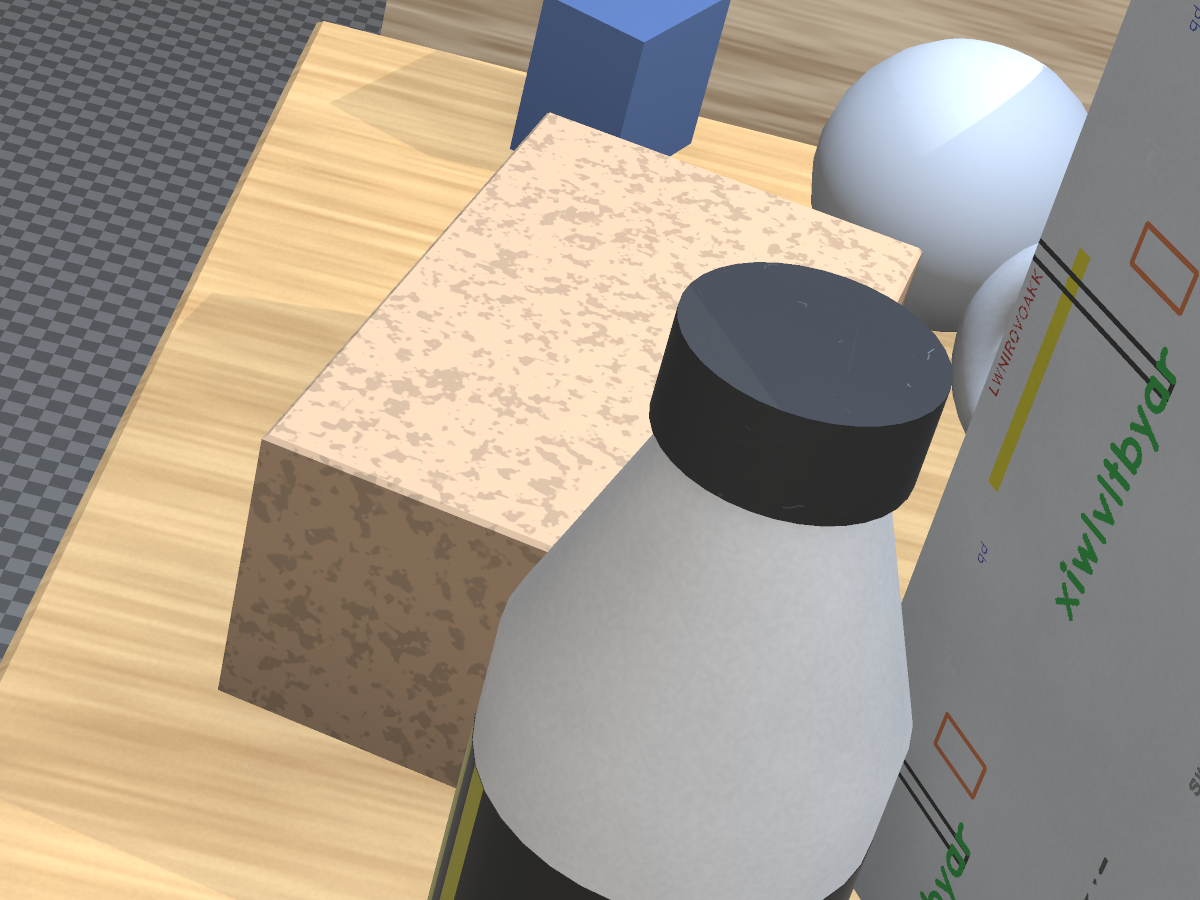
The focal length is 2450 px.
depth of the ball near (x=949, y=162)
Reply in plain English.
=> 20.8 inches from the camera.
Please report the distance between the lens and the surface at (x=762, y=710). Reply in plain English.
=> It's roughly 10.3 inches from the lens.
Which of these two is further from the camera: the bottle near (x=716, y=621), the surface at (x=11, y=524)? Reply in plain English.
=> The surface at (x=11, y=524).
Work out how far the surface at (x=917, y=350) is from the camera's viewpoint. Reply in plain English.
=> It's roughly 10.3 inches from the lens.
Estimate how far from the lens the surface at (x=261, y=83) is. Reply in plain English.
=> The depth is 91.2 inches.
